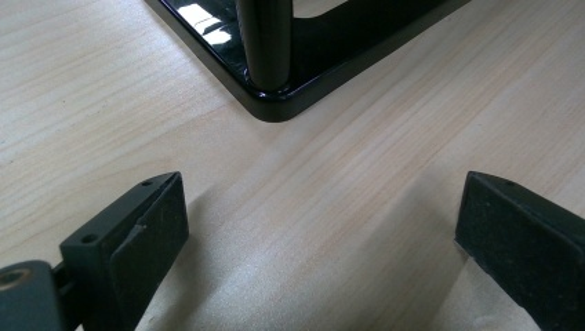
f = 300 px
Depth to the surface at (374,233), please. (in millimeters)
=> about 99 mm
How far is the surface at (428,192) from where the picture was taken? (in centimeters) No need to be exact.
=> about 11 cm
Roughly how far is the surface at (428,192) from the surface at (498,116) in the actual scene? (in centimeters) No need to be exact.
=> about 5 cm
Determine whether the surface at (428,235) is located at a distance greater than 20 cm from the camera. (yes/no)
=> no
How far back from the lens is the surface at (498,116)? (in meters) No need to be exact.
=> about 0.12 m
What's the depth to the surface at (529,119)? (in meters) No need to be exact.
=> about 0.12 m
